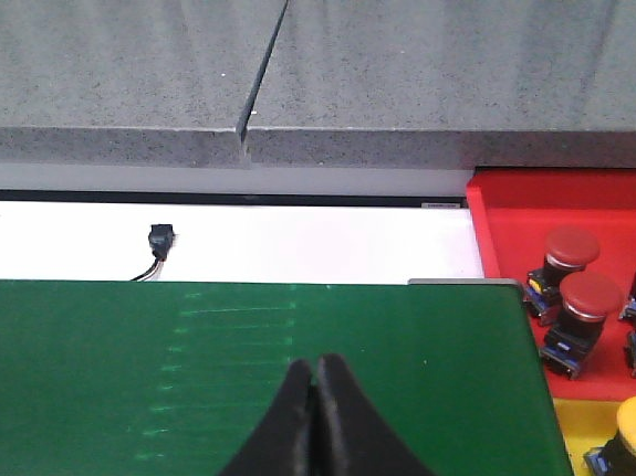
Which is more close to camera, the red tray at <517, 204> or the red mushroom-head button at <573, 245>? Reply in plain English.
It's the red mushroom-head button.
In the real world, how wide is the red mushroom-head button at <573, 245> in centimeters? Reply in plain English.
Probably around 3.6 centimeters.
